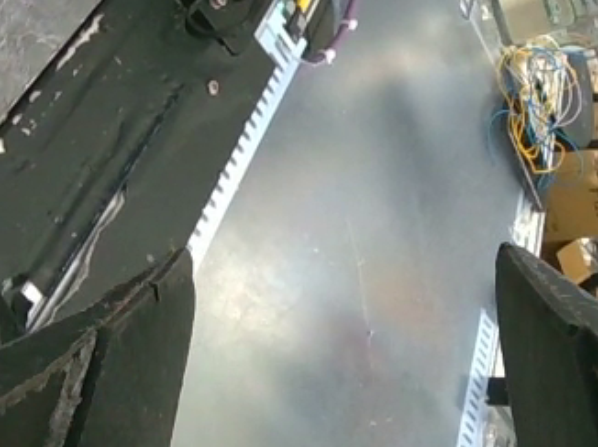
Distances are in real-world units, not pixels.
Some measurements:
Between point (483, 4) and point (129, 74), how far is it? Looks like 55.0 cm.
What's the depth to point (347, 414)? 50.1 cm, roughly.
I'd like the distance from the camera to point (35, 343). Point (35, 343) sits about 9.9 cm away.
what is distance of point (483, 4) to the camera The depth is 80.4 cm.
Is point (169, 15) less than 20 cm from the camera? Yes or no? no
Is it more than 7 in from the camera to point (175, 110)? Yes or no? yes
